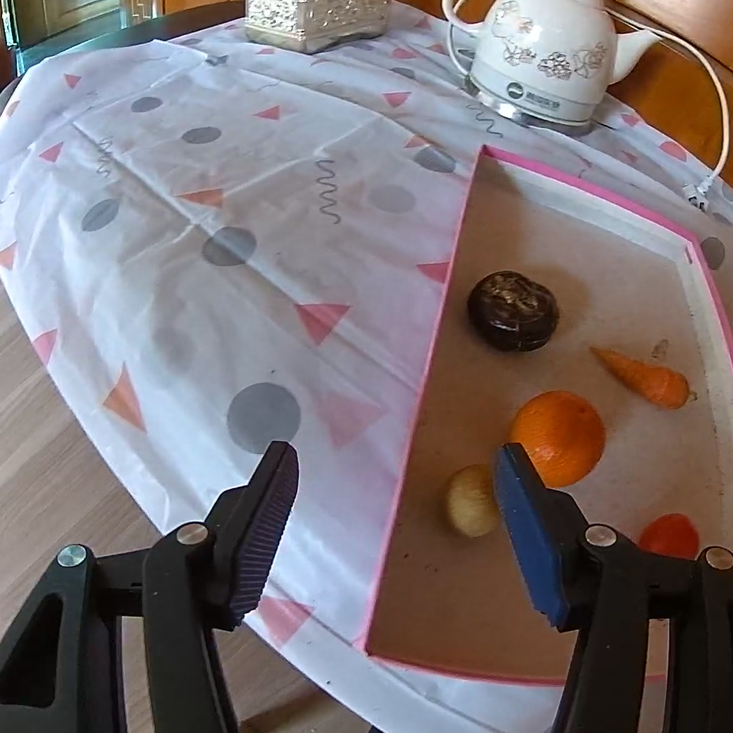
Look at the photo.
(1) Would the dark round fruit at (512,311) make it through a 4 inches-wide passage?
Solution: Yes
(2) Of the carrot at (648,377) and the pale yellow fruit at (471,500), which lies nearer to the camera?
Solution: The pale yellow fruit
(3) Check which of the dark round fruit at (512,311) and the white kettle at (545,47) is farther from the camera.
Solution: The white kettle
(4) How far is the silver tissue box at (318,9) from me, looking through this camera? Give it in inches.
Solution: Roughly 15.2 inches
